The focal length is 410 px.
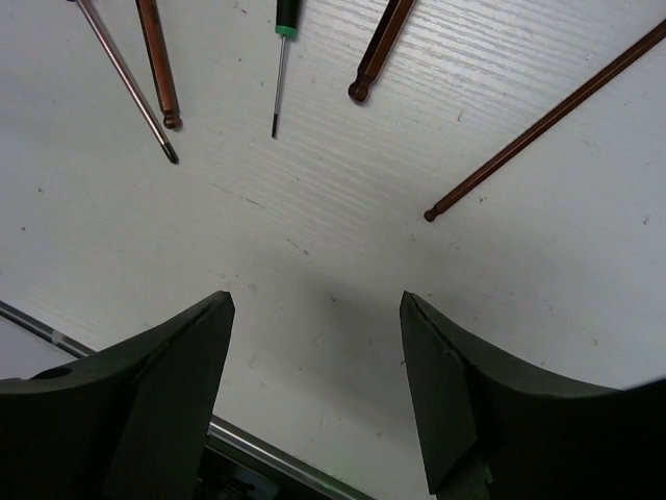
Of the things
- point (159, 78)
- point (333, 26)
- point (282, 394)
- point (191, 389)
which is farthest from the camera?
point (282, 394)

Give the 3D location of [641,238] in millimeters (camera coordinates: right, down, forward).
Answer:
(148, -9, 193)

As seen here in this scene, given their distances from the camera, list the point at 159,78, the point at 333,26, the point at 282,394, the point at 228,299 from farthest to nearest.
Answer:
1. the point at 282,394
2. the point at 159,78
3. the point at 333,26
4. the point at 228,299

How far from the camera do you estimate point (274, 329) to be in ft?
0.838

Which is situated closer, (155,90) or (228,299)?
(228,299)

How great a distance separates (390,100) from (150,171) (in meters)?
0.147

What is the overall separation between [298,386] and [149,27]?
22.4 centimetres

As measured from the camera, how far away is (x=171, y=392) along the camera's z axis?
9.5 cm

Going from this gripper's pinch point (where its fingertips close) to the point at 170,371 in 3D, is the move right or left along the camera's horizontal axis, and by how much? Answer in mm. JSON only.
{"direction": "left", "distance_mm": 31}

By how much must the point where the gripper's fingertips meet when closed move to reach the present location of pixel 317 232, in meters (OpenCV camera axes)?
(-0.002, -0.030, 0.081)

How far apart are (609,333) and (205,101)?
24.8cm

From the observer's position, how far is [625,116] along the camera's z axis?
0.180 meters

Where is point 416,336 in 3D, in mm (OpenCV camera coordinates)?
(26, 25, 125)

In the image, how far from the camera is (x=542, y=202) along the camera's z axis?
199 millimetres

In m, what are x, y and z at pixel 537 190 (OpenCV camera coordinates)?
(0.100, -0.032, 0.198)

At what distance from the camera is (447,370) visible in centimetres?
9.2

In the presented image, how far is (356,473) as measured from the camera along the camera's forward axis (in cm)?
27.3

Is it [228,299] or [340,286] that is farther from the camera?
[340,286]

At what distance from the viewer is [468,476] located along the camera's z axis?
0.079 metres

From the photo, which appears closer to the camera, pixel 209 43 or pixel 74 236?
pixel 209 43

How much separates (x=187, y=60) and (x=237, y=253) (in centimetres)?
10.9

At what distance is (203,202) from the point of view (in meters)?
0.241

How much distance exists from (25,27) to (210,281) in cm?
18.1

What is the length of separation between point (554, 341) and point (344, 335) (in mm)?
115

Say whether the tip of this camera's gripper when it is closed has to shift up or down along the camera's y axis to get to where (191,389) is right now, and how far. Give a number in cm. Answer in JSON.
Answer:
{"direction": "down", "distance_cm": 1.9}

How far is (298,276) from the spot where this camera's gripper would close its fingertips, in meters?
0.093

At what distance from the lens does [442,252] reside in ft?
0.712
